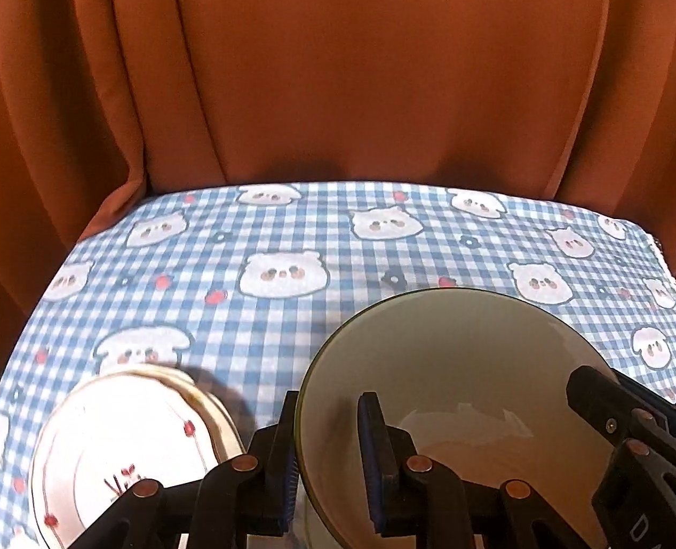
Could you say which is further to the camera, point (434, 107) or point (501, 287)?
point (434, 107)

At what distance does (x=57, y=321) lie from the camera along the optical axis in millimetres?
308

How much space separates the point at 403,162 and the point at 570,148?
12.03 inches

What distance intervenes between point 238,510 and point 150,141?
0.512 m

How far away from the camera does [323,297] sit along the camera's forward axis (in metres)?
0.345

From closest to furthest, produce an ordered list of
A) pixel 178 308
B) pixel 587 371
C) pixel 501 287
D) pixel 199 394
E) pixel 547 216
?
1. pixel 587 371
2. pixel 199 394
3. pixel 178 308
4. pixel 501 287
5. pixel 547 216

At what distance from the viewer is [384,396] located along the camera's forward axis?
12.4 centimetres

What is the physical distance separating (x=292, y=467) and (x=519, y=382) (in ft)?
0.345

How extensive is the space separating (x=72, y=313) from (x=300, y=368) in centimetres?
31.1

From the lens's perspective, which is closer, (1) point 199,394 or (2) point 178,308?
(1) point 199,394

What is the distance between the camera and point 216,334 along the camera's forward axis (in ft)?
1.003

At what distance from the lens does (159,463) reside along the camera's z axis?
0.606 ft

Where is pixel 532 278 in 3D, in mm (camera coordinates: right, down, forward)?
(259, -2, 385)

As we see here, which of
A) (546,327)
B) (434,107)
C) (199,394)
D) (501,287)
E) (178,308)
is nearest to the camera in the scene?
(546,327)

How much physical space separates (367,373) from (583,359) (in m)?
0.093

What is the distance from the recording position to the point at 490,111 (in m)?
0.425

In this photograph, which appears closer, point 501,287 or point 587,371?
point 587,371

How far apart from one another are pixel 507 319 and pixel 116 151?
665 millimetres

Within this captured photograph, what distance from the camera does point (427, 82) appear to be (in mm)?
403

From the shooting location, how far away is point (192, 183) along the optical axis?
1.636 feet

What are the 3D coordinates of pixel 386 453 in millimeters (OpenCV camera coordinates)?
(13, 47, 77)

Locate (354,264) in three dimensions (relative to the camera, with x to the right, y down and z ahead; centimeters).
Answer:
(1.9, -1.2, 38.6)

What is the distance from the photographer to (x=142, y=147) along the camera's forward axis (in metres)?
0.410
